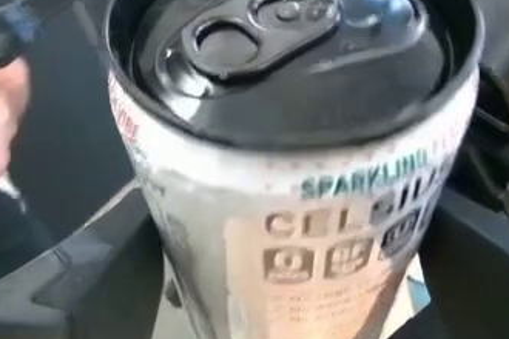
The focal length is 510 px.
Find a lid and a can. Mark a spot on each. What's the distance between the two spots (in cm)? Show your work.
Lid: pixel (293, 53), depth: about 7.2 cm
Can: pixel (293, 87), depth: about 7.0 cm
Gap in the image plane: about 0.5 cm
Depth gap = 7.2 - 7.0 = 0.2 cm
Total distance = sqrt(gap in the image plane^2 + depth gap^2) = sqrt(0.5^2 + 0.2^2) = 0.5 cm
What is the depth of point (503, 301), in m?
0.075
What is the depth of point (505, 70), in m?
0.110
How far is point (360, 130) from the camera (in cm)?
6.4
